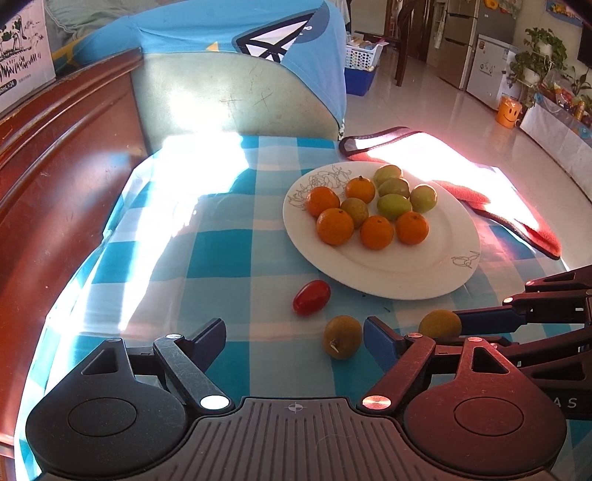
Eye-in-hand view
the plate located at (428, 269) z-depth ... 0.221 m
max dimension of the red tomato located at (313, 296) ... 0.031 m
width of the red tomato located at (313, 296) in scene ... 0.021 m
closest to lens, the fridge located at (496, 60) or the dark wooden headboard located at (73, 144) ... the dark wooden headboard
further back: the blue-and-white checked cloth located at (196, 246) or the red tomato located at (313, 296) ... the blue-and-white checked cloth
